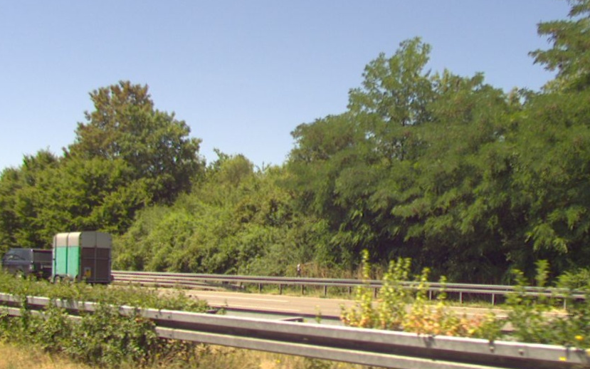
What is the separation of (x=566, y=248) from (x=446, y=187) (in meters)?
5.51

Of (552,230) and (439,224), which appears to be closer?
(552,230)

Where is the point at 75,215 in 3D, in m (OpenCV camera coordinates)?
(-16.07, 2.21, 51.82)

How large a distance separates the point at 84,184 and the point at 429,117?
99.1 ft

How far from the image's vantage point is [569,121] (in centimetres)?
2643

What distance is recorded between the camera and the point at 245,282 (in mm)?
33983

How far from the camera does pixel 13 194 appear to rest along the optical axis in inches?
2163

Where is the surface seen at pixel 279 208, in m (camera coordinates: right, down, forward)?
(-0.89, 1.32, 40.00)

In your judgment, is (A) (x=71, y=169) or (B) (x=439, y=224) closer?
(B) (x=439, y=224)

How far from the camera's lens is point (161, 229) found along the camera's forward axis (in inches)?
1799

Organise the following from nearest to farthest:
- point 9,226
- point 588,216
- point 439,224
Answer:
point 588,216 < point 439,224 < point 9,226

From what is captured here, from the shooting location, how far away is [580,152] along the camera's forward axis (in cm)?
2506

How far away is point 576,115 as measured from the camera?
26620 millimetres

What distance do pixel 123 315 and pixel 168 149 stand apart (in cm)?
4903

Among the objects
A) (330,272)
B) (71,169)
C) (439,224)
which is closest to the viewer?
(439,224)

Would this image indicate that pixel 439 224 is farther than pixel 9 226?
No

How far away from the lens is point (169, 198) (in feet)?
183

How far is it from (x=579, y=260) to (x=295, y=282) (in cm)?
1213

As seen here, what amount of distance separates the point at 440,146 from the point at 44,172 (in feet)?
118

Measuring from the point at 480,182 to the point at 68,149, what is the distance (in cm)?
3924

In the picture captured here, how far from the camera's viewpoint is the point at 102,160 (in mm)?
52744

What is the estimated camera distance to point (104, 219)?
164 feet

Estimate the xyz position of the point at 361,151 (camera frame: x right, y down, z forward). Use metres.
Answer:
(2.92, -1.39, 31.64)
